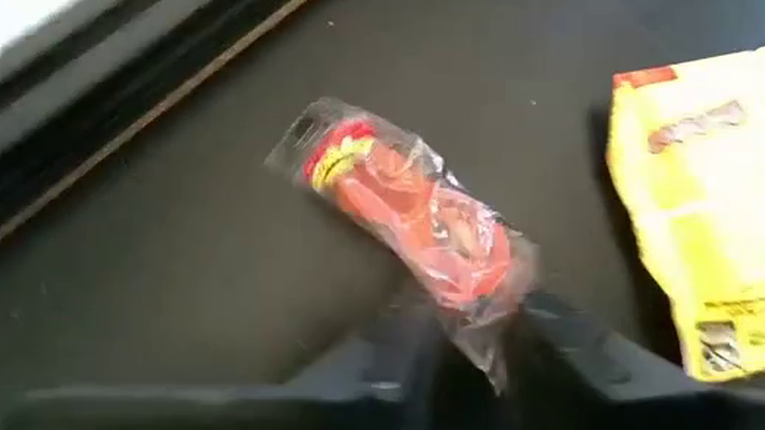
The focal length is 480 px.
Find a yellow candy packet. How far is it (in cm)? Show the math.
Location: (739, 206)
Endpoints: (738, 53), (738, 377)
Size in the image = 377 − 53 = 324 px
True size ≈ 8.0 cm
Distance = focal length × true size ÷ size in the image = 480 × 8.0 ÷ 324 = 11.9 cm
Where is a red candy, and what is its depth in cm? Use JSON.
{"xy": [408, 213], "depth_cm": 10.5}
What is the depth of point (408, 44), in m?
0.131
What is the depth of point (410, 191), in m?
0.107
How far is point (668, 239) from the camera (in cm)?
11.4
